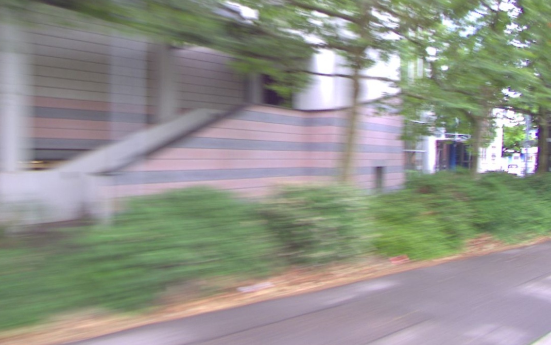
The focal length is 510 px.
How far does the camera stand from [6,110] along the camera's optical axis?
402 inches

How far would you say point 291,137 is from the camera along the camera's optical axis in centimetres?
1578

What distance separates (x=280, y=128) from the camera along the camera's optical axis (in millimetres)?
15209

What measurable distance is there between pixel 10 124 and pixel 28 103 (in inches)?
69.6

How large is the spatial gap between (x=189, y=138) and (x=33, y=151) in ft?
13.3

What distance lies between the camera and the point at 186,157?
11668 millimetres

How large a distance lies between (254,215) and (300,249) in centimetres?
74

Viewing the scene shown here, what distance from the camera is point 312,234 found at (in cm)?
670

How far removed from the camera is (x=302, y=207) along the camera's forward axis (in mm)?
6581

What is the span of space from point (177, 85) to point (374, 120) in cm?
741

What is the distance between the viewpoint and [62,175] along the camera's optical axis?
11005mm

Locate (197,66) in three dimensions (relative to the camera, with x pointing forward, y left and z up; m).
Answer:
(15.92, 2.45, 3.21)

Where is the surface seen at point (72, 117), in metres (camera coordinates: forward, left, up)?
(12.77, 5.30, 1.39)

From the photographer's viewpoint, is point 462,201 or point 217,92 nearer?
point 462,201

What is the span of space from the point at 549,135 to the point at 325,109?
1034cm

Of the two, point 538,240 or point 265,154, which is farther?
point 265,154

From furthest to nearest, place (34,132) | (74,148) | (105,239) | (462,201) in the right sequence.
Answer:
(74,148), (34,132), (462,201), (105,239)

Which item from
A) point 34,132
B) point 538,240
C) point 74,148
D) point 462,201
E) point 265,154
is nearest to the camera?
point 462,201

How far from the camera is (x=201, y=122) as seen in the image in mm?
12644

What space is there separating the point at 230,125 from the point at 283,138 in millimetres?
2647

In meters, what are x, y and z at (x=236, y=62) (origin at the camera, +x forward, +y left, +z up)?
(8.01, 0.63, 1.65)

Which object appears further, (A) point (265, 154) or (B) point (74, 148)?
(A) point (265, 154)

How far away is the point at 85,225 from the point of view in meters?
4.33
